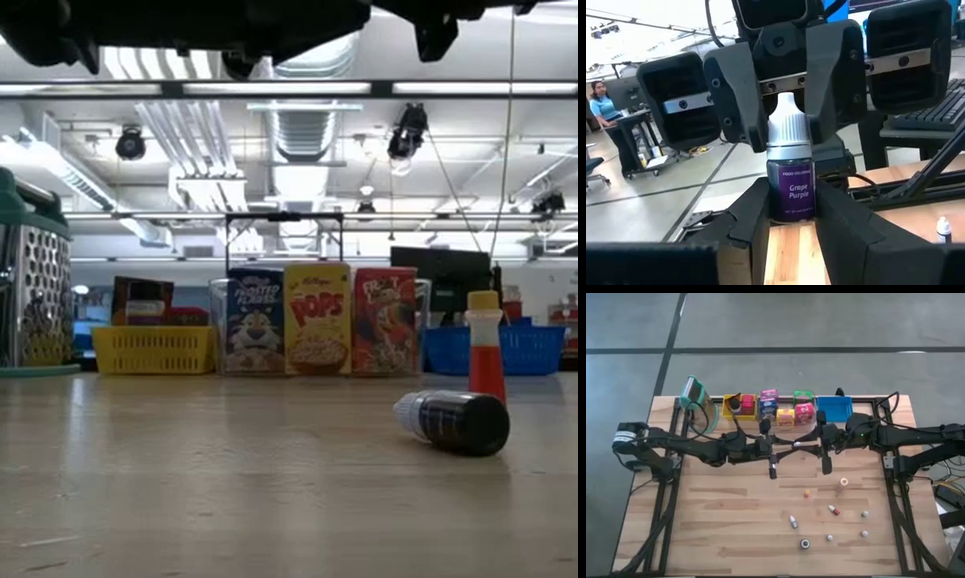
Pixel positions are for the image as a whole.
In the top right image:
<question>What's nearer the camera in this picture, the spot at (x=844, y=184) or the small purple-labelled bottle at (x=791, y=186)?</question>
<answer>The small purple-labelled bottle at (x=791, y=186) is closest.</answer>
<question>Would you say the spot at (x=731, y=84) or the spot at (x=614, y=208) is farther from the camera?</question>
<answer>My answer is the spot at (x=614, y=208).</answer>
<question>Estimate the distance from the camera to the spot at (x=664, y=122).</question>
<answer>0.173 m.</answer>
